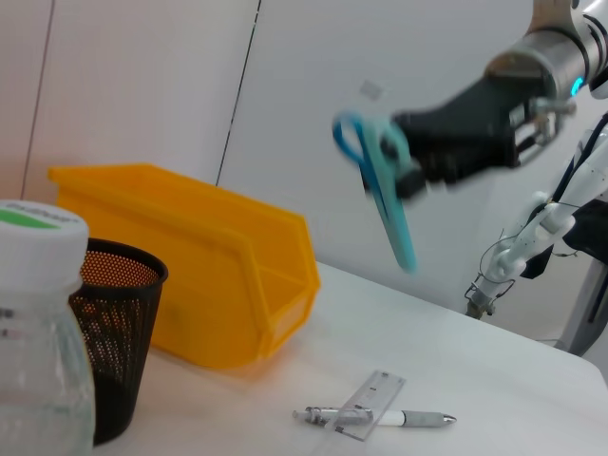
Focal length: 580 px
(1) Work out how far pixel (200, 340) is from pixel (61, 47). (in centimetres) Use a full sentence.
Solution: Measured in 3D, the distance from pixel (200, 340) to pixel (61, 47) is 29.9cm.
(2) Which is more close to camera, pixel (396, 327) or pixel (239, 78)? Use a full sentence.
Solution: Comparing how far pixel (396, 327) and pixel (239, 78) are from the camera, the nearer is pixel (396, 327).
(3) What is the true 3D distance from pixel (239, 78) to pixel (100, 411), in centimetres? Use a full sentence.
Solution: Between pixel (239, 78) and pixel (100, 411), the distance is 64.3cm.
(4) Along the camera's viewing axis, how much farther is pixel (602, 427) than pixel (262, 352), in centimetres? Use a full sentence.
Solution: From the camera, pixel (602, 427) is more distant than pixel (262, 352) by 11.8cm.
